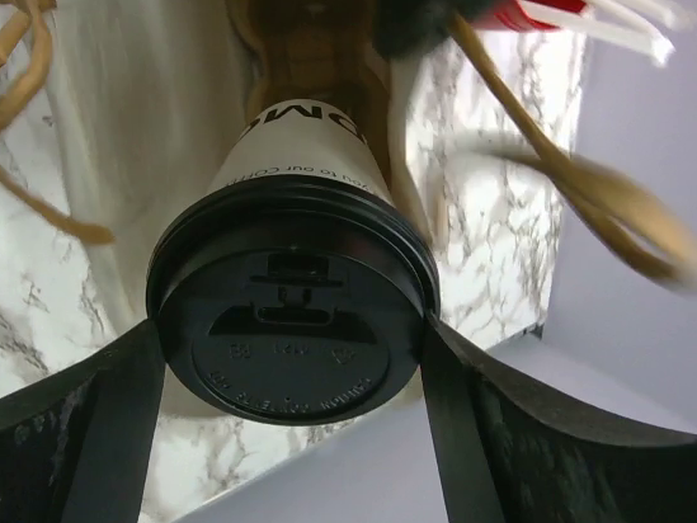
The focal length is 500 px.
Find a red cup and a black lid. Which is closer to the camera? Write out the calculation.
Red cup: pixel (504, 22), depth ≈ 33.0 cm
Black lid: pixel (292, 287), depth ≈ 12.9 cm
Comparison: 12.9 < 33.0
Closer: black lid
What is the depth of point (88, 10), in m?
0.287
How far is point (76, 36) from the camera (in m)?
0.291
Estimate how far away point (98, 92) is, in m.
0.302
